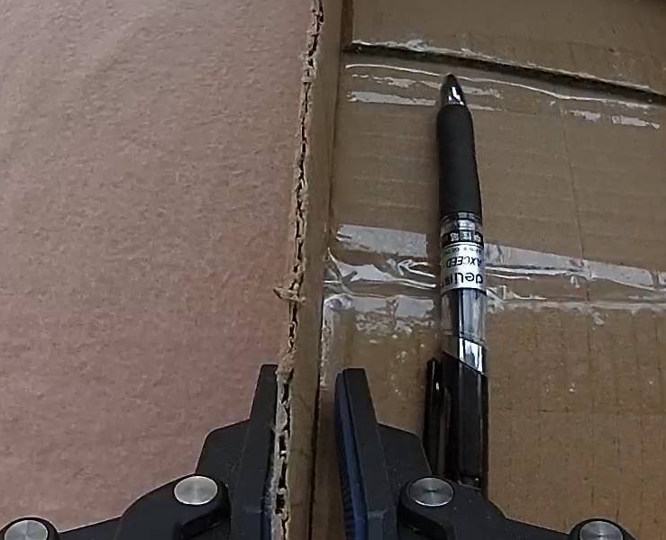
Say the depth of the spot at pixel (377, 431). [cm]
I'd estimate 10.0 centimeters.

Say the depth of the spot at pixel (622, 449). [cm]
I'd estimate 13.2 centimeters.

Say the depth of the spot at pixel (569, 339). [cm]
I'd estimate 14.4 centimeters.

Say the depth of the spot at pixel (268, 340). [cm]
I'd estimate 14.3 centimeters.

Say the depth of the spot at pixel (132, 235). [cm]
I'd estimate 15.1 centimeters.

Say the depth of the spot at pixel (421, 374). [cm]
I'd estimate 13.7 centimeters.

